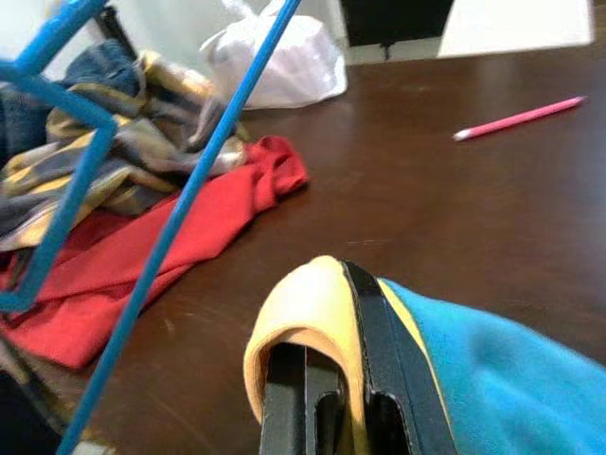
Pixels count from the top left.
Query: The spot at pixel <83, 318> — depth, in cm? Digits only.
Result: 35.4
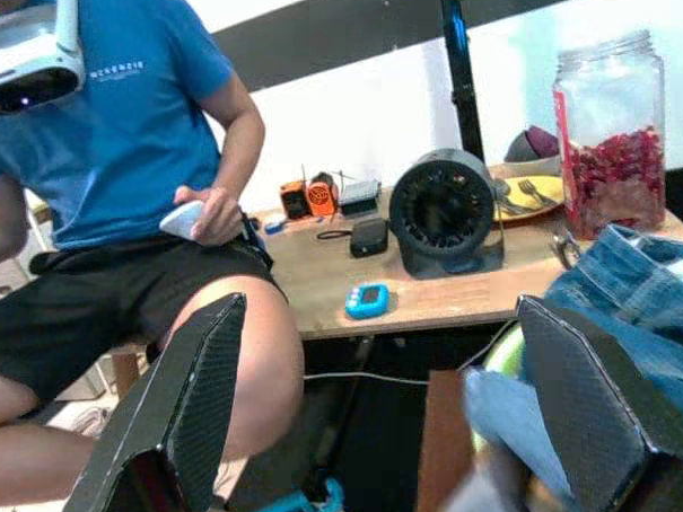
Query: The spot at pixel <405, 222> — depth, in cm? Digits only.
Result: 70.1
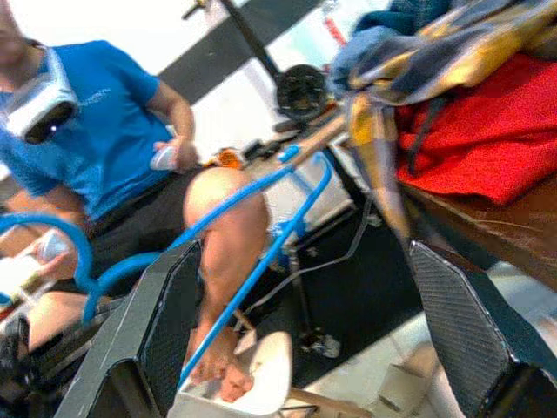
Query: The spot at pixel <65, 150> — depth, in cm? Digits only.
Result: 84.9
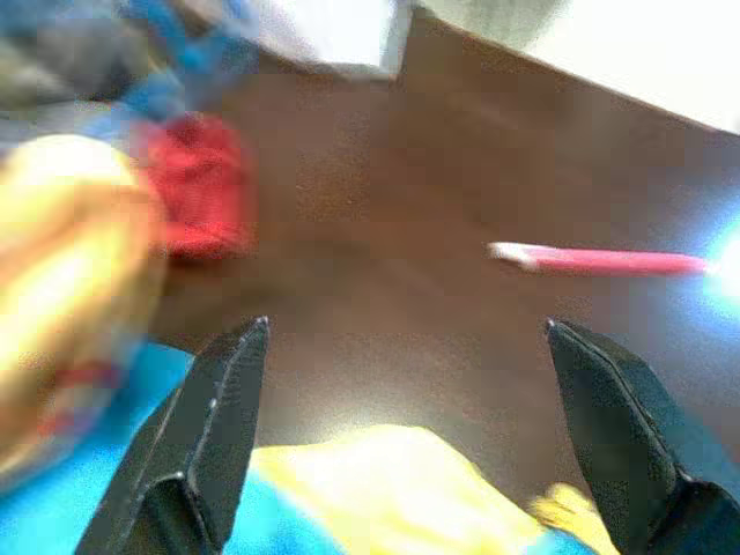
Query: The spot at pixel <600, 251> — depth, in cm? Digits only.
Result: 29.6
